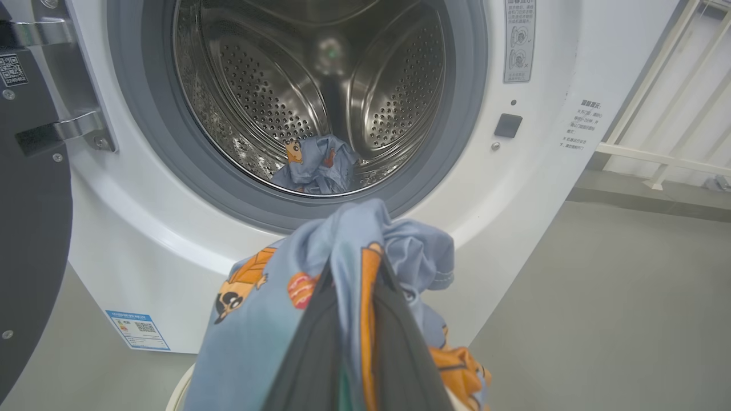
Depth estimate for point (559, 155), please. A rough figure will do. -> 0.28 meters
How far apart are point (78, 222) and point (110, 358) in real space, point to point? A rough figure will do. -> 0.31 meters
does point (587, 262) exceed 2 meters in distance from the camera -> nope
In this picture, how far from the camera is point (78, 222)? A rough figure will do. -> 0.29 meters
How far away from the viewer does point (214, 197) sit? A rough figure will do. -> 0.30 meters
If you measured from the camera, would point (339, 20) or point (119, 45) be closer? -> point (119, 45)
